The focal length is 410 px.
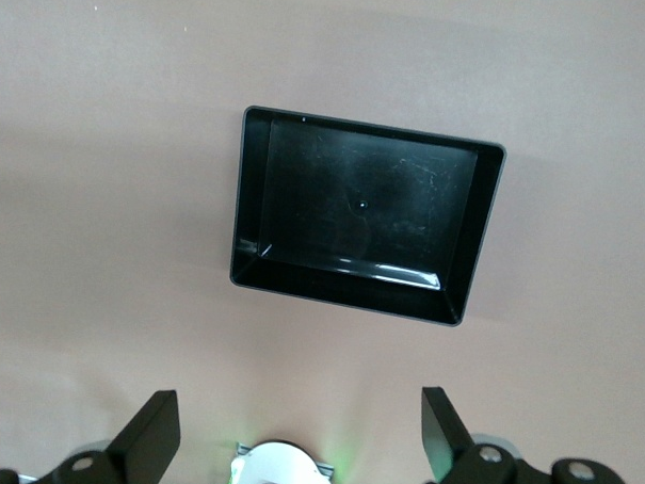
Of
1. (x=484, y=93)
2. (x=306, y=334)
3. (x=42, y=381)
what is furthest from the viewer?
(x=42, y=381)

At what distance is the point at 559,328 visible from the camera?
2.037 ft

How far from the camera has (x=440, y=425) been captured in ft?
0.395

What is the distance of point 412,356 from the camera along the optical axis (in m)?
0.673

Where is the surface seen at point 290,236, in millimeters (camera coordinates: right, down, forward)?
(-50, -9, 652)

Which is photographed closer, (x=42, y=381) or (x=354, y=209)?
(x=354, y=209)

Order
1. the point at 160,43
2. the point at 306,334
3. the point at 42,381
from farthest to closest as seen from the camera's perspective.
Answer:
the point at 42,381 → the point at 306,334 → the point at 160,43

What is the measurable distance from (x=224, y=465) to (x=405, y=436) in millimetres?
359

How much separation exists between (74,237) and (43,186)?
0.096m

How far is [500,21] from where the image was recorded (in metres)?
0.525

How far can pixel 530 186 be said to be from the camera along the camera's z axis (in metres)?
0.573

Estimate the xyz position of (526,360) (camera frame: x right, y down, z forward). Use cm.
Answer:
(32.2, 18.8, 64.3)

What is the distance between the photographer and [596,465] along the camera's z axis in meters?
0.094

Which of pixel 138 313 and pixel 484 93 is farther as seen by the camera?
pixel 138 313

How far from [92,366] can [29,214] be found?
29.9 centimetres

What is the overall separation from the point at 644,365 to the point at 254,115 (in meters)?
0.680

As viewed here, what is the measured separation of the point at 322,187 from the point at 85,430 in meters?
0.698

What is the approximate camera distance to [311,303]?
677 millimetres

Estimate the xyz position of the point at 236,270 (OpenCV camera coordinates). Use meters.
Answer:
(-0.119, 0.039, 0.571)

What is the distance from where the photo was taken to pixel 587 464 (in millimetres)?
94

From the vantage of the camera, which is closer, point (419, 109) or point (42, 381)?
point (419, 109)

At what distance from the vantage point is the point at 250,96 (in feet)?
1.972

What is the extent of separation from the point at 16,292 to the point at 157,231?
32.3cm
